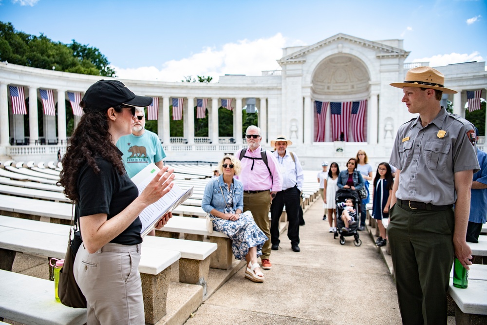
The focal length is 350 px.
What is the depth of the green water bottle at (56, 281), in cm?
264.6
